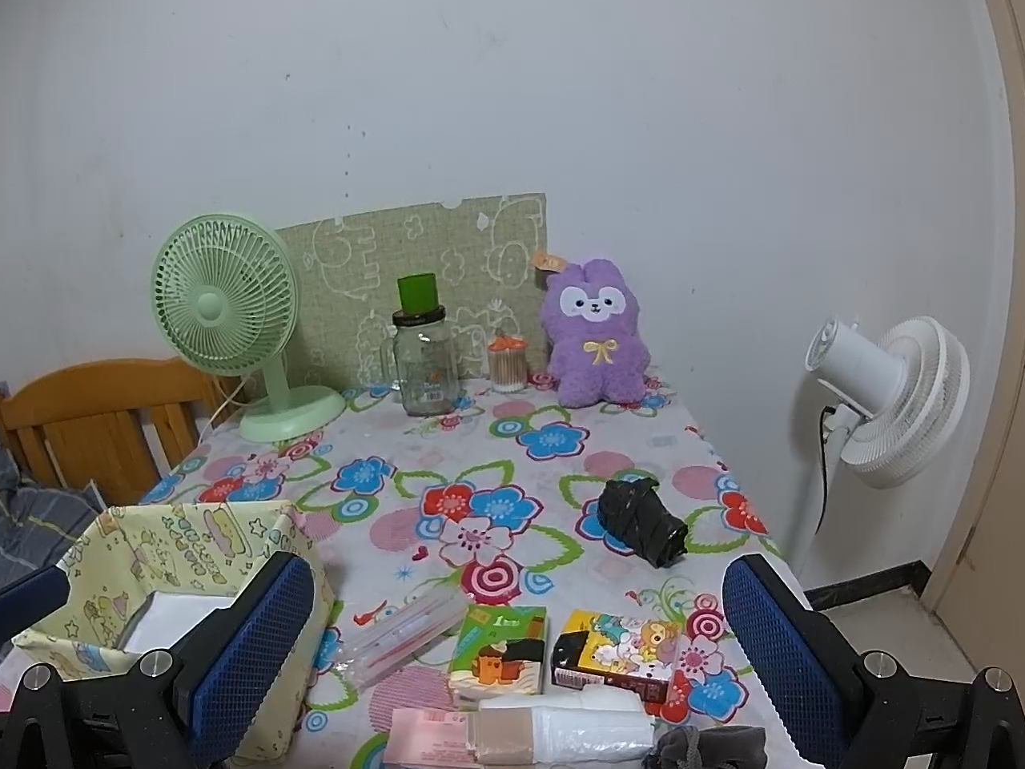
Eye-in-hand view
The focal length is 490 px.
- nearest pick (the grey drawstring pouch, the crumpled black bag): grey drawstring pouch
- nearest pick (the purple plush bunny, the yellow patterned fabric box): yellow patterned fabric box
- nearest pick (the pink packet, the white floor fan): pink packet
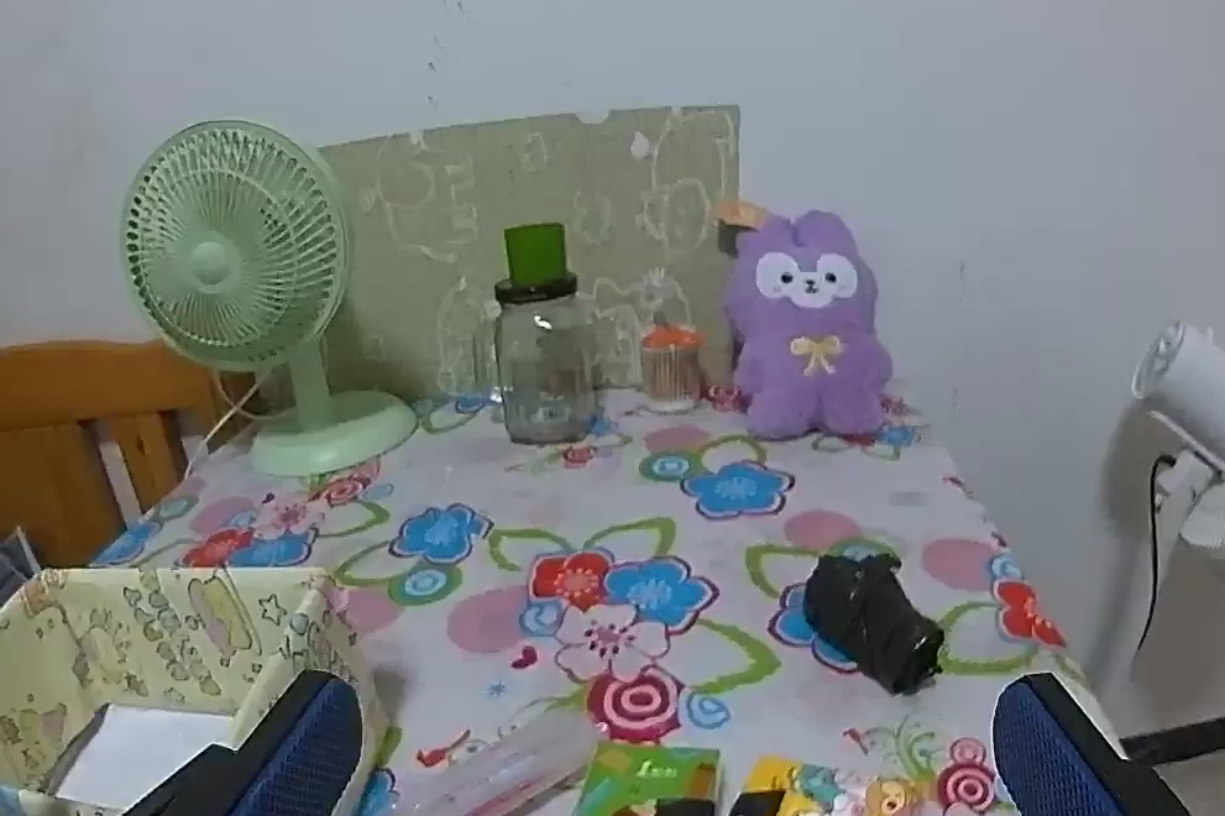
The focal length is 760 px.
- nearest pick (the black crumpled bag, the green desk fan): black crumpled bag
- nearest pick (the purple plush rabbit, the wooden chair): purple plush rabbit
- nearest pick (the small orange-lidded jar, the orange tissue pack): orange tissue pack
